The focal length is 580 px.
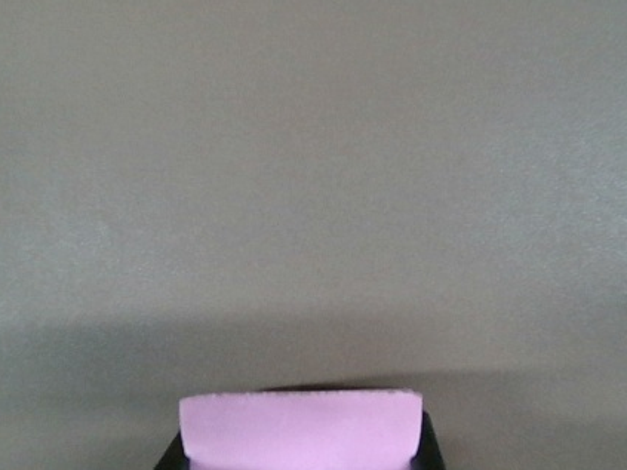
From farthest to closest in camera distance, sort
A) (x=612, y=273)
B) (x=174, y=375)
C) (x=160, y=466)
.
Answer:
(x=174, y=375)
(x=612, y=273)
(x=160, y=466)

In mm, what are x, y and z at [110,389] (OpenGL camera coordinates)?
(-72, -55, -208)

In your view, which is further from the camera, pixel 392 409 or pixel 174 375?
pixel 174 375

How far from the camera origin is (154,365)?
0.206m

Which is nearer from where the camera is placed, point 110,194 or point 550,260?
point 550,260

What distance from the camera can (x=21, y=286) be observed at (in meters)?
0.217

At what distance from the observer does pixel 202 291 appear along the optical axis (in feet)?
0.674

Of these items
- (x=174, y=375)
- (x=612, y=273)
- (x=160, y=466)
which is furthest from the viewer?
(x=174, y=375)

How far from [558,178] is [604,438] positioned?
3.38 inches

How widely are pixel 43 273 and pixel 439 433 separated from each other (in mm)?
152

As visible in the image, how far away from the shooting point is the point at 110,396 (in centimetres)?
20.8

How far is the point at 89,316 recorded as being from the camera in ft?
0.694

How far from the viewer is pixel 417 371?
0.191 m

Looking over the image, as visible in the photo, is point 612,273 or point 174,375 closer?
point 612,273

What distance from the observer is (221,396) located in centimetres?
14.1

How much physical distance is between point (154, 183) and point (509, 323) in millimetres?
134

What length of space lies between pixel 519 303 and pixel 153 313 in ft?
0.417

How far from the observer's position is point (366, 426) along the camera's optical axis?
0.134 metres

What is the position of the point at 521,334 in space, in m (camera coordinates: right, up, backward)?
(0.069, -0.033, -0.186)

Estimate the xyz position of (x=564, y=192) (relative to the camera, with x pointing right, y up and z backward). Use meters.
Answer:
(0.084, 0.014, -0.187)

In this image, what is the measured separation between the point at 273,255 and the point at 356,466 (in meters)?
0.088

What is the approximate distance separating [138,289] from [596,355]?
0.158 metres

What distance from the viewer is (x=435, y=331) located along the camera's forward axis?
19.1cm
